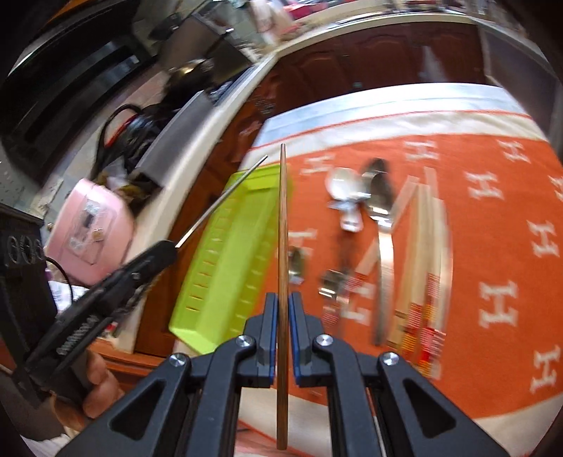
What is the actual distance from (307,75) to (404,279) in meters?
1.123

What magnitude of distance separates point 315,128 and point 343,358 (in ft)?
1.414

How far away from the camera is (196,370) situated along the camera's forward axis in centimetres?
6.4

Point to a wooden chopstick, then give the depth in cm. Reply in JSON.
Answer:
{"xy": [282, 218], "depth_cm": 15.2}

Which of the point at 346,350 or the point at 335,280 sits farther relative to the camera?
the point at 335,280

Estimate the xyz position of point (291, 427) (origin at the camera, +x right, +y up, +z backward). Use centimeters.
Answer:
(1.0, -20.8, -17.5)

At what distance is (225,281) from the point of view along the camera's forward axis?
33.0 centimetres

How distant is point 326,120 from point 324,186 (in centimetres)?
19.9

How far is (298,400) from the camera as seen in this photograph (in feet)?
0.622

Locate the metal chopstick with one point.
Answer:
(234, 186)

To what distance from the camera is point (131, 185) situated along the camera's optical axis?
1.406 ft

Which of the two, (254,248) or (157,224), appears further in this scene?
(157,224)

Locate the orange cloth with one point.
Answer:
(493,218)

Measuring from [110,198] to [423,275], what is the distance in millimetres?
595

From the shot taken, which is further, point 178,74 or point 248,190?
point 178,74

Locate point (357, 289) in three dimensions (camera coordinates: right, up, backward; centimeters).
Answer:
(8.1, -5.1, -21.9)

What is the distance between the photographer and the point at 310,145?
14.82 inches

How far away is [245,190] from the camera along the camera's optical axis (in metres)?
0.393

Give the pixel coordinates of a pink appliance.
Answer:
(91, 225)

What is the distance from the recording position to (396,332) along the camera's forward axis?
0.175 metres

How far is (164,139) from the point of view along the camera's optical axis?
433 mm
